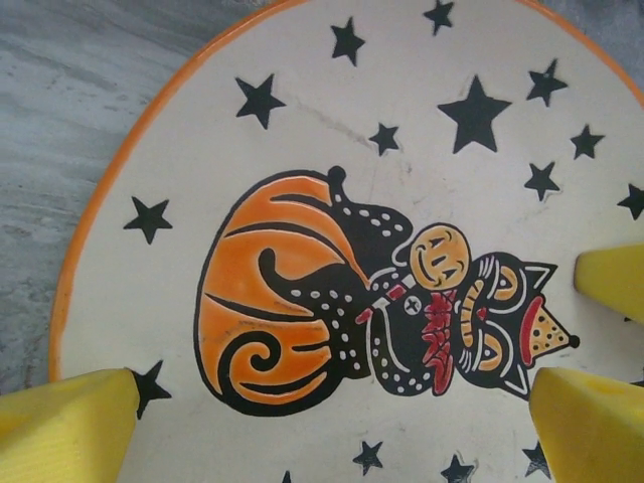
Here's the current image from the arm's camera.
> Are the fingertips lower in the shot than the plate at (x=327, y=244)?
yes
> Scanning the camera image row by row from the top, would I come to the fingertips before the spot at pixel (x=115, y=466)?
yes
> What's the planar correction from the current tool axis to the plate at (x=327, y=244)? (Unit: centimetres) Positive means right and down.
[-0.2, -1.7]
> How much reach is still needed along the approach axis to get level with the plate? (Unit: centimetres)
4.5
